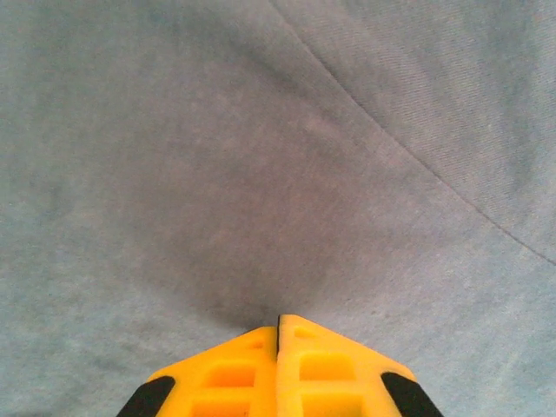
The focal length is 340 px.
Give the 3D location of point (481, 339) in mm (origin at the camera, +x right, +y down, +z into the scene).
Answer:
(71, 44, 115)

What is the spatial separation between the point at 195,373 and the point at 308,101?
0.066 metres

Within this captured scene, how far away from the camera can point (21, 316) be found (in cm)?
9.1

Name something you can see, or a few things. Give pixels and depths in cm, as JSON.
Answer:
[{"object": "cloth", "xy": [261, 174], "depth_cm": 8.8}]

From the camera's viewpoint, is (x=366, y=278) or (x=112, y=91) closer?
(x=112, y=91)

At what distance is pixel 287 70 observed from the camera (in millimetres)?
82

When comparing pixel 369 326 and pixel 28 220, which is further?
pixel 369 326

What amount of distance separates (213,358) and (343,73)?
0.073 meters

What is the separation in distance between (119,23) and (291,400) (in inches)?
3.28

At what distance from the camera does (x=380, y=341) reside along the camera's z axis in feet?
0.360

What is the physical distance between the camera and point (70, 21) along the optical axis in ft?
0.239

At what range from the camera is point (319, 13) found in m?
0.079

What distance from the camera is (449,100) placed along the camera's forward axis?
90mm

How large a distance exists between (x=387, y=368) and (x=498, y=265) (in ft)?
0.217

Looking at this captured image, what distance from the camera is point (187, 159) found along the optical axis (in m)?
0.085

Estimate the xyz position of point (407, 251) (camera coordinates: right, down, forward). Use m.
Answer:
(0.040, 0.013, 0.101)

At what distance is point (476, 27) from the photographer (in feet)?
0.279
